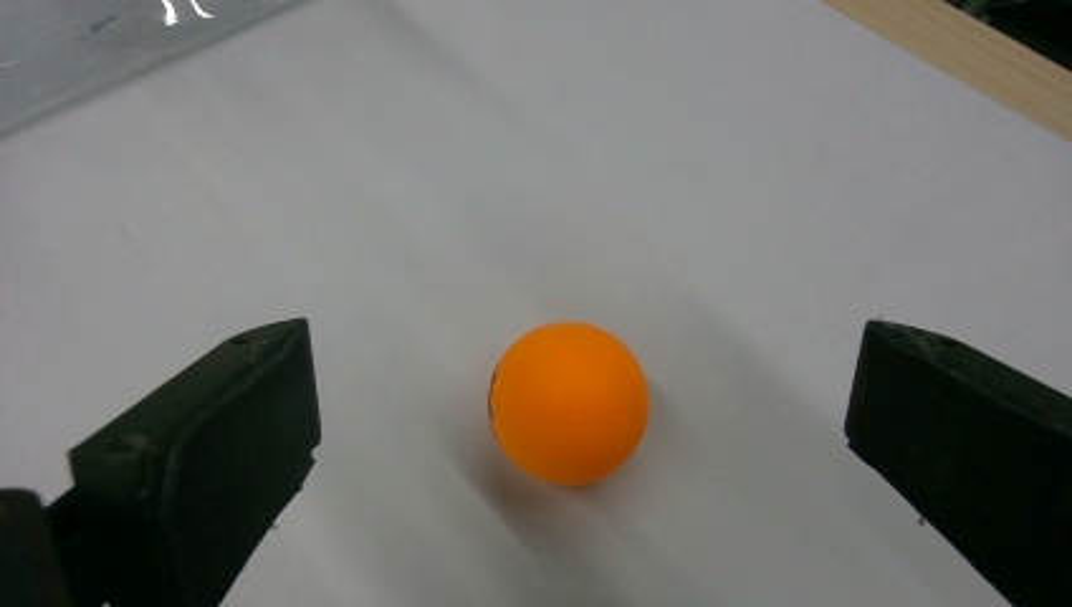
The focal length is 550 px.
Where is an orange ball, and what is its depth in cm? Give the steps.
Position in the image: (567, 395)
Edges: (512, 347), (625, 459)
Size in the image = √((625 - 512)² + (459 - 347)²) = 159 px
Physical size ≈ 3.7 cm
Depth = focal length · physical size / size in the image = 550 · 3.7 / 159 = 12.8 cm
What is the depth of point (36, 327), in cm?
15.8
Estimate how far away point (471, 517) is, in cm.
14.3
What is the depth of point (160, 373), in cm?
15.5
